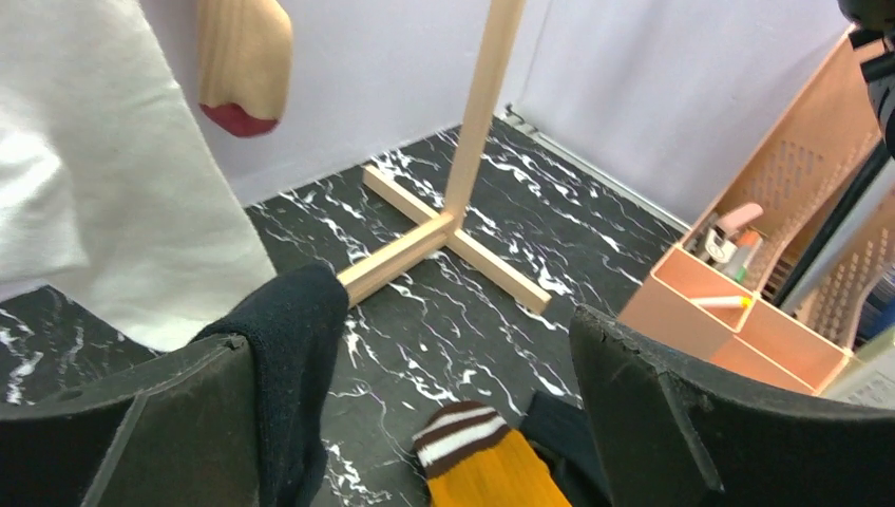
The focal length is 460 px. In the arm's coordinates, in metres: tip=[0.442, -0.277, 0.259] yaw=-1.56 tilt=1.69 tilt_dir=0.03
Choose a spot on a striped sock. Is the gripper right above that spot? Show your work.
Striped sock: at (486, 470)
Going straight down, the gripper lands: below the image
Gap right in the image: about 0.068 m
Gap up in the image: about 0.028 m
Image right, in the arm's axes = (cos(yaw), sin(yaw)) = (cos(-1.56), sin(-1.56)) = (0.011, -1.000)
Image up, in the arm's axes = (-sin(yaw), cos(yaw)) = (1.000, 0.011)
Move = gap right * image right + gap up * image up = 0.068 * (0.011, -1.000) + 0.028 * (1.000, 0.011) = (0.029, -0.068) m
New position = tip + move = (0.442, -0.277) + (0.029, -0.068) = (0.471, -0.345) m
Length of the move = sqrt(0.029^2 + (-0.068)^2) = 0.074 m
Lined up (within 0.02 m)? 0.074 >= 0.02, so no
